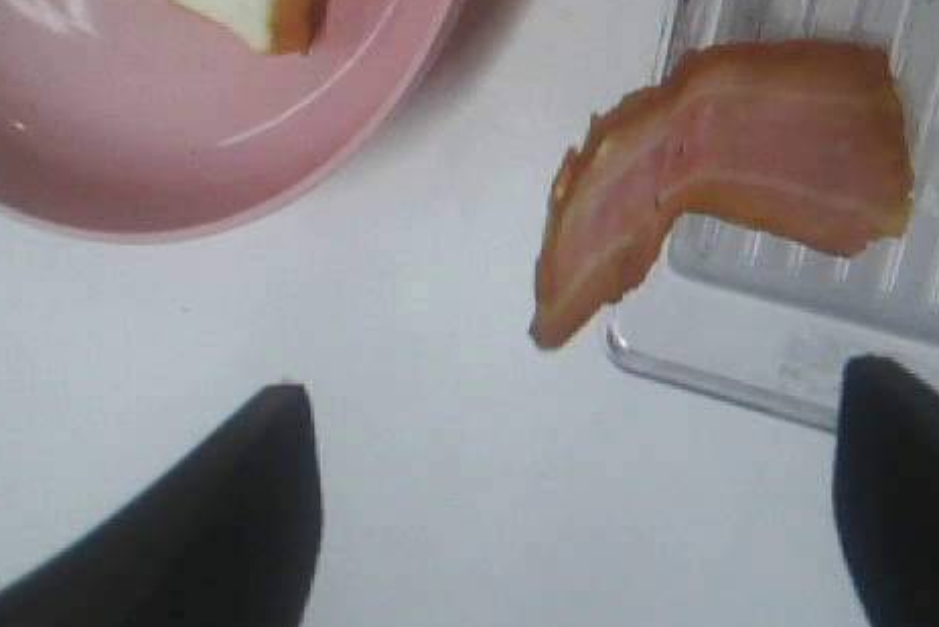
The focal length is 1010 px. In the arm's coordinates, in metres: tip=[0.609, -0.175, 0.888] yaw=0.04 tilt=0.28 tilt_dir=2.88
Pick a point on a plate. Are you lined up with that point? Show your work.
Plate: pixel (96, 110)
Going straight down, the gripper lands at: (670, 214)
Gap right in the image ≈ -0.170 m
Gap up in the image ≈ 0.002 m
Image right, in the arm's axes = (cos(yaw), sin(yaw)) = (cos(0.04), sin(0.04)) = (0.999, 0.040)
Image up, in the arm's axes = (-sin(yaw), cos(yaw)) = (-0.040, 0.999)
Move = gap right * image right + gap up * image up = -0.170 * (0.999, 0.040) + 0.002 * (-0.040, 0.999) = (-0.170, -0.005) m
New position = tip + move = (0.609, -0.175) + (-0.170, -0.005) = (0.439, -0.180) m
Distance to move = sqrt((-0.170)^2 + (-0.005)^2) = 0.170 m
Lined up (within 0.02 m)? 0.170 >= 0.02, so no
